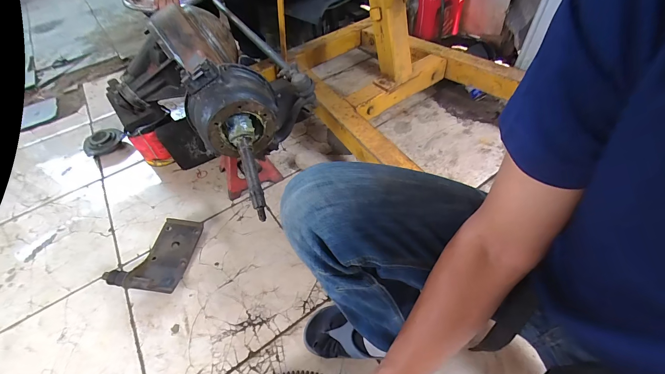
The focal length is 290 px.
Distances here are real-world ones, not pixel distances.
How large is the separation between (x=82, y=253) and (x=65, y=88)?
3.326ft

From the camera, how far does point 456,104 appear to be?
109.3 cm

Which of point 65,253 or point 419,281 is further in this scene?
point 65,253

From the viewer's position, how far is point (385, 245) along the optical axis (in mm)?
317

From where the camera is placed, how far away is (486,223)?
287 millimetres

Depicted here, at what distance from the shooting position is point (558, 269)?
0.28 meters

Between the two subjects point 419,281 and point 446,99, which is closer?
point 419,281

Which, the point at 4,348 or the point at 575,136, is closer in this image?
the point at 575,136

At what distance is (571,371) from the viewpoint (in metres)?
0.31

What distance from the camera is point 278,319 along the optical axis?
66.3 centimetres

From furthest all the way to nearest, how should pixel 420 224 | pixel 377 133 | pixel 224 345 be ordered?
pixel 377 133 > pixel 224 345 > pixel 420 224

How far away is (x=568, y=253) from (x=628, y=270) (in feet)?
0.15

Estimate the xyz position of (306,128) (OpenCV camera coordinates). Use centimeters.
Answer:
(-9.5, -21.8, 109.1)

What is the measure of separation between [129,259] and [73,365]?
246 mm

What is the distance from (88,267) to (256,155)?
546 millimetres

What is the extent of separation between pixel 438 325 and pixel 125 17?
2.56m

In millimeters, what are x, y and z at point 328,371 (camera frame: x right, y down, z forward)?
(-8, 373, 592)

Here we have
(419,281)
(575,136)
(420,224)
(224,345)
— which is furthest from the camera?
(224,345)

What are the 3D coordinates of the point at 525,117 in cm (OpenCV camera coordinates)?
(16.0, -5.7, 24.3)

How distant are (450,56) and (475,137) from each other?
291 mm

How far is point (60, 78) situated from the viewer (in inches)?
55.41

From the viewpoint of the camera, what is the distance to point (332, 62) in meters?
1.26

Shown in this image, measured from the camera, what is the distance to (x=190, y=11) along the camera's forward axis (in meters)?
0.76
